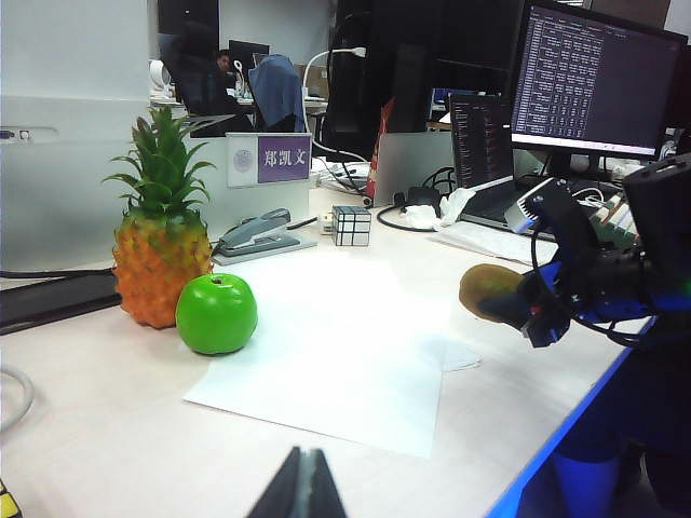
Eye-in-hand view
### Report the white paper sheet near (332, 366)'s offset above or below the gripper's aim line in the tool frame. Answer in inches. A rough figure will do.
Move the gripper 10 in down.

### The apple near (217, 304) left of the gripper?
yes

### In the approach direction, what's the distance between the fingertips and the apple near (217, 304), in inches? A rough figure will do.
About 12 in.

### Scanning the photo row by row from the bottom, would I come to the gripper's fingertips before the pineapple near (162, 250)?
Yes.

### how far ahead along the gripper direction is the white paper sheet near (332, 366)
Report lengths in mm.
Something like 303 mm.

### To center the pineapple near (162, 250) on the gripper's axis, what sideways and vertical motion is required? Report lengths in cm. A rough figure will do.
It's 18 cm left and 15 cm down.

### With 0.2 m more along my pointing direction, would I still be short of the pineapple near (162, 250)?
yes

